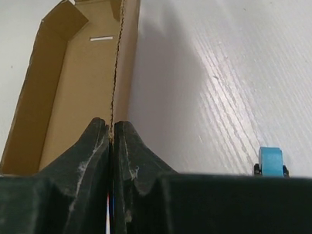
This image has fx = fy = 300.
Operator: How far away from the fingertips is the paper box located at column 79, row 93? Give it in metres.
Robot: 0.191 metres, roughly.
